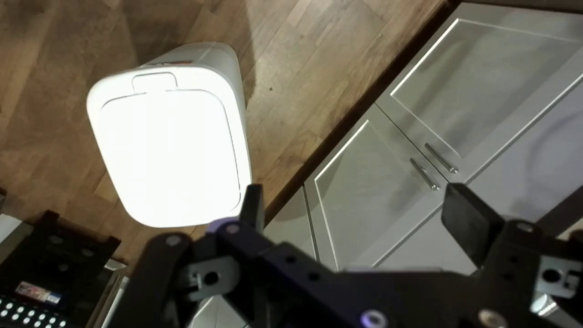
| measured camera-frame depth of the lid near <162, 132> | 72.5 centimetres |
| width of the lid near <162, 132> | 28.7 centimetres |
